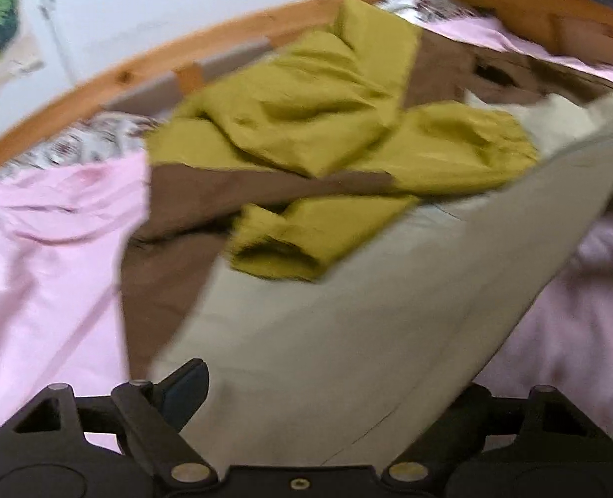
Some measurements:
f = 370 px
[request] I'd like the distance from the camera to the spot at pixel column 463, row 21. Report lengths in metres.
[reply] 0.491
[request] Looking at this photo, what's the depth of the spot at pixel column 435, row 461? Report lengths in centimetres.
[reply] 6.0
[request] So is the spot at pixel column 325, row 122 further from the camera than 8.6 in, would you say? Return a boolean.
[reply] True
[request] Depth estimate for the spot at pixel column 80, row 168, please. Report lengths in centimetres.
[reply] 48.1
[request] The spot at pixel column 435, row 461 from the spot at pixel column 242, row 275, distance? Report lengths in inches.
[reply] 9.8
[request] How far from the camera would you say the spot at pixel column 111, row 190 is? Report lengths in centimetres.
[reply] 46.5
